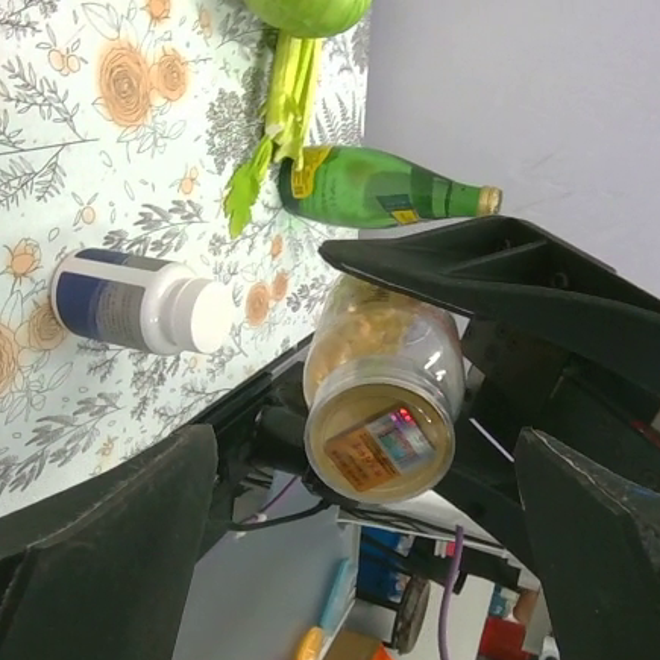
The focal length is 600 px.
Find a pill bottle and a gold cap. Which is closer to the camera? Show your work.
Pill bottle: at (147, 304), depth ≈ 29.4 cm
Gold cap: at (495, 198), depth ≈ 47.4 cm
Comparison: 29.4 < 47.4
Answer: pill bottle
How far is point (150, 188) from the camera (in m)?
0.370
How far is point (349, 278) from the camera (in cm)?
19.8
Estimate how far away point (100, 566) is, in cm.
8.5
